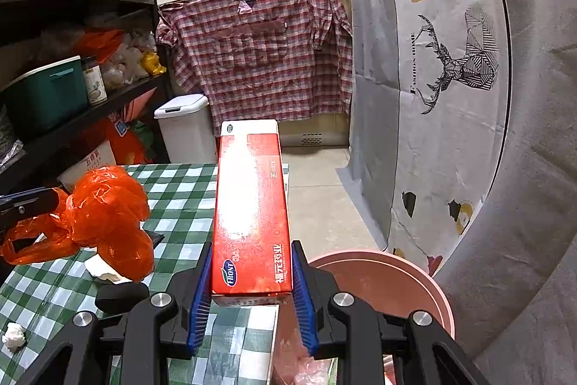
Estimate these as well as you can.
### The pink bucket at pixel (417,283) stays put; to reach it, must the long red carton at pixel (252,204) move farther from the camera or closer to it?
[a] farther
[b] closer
a

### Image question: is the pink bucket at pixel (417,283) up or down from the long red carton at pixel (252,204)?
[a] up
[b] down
b

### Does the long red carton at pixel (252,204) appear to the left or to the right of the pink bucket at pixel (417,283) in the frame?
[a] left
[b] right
a

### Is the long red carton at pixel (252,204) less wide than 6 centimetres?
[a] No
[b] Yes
b

